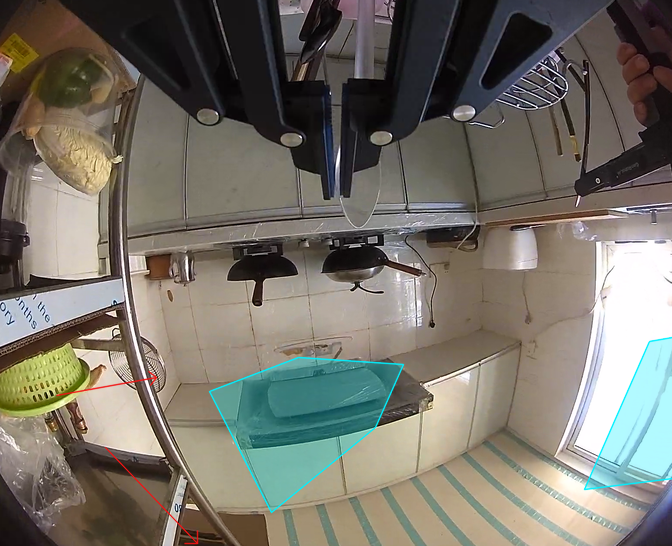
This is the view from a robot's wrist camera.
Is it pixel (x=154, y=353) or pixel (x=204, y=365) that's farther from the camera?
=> Pixel (x=204, y=365)
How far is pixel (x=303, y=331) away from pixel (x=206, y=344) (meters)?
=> 0.56 metres
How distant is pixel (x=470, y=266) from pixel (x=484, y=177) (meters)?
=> 0.87 metres
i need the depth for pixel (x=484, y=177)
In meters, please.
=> 0.95 metres
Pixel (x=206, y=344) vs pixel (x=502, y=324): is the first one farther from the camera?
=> No
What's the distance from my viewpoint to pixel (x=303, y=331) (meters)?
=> 1.45 metres
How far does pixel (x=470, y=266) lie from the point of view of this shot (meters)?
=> 1.69 metres
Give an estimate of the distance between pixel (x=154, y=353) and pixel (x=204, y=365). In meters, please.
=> 1.08 metres
